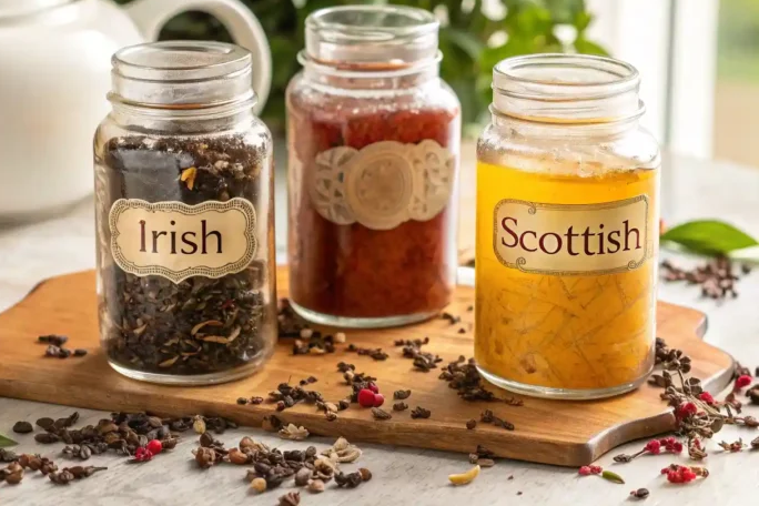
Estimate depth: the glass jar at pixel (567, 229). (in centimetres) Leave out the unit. 79.2
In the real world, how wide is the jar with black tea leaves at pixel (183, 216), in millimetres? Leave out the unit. 67
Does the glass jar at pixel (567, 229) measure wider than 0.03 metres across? Yep
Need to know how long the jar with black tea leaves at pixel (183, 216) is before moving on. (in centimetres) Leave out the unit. 13.2
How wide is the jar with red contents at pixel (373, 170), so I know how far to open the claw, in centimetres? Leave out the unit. 6.9
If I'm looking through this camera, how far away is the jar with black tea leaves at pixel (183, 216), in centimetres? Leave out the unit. 81.4
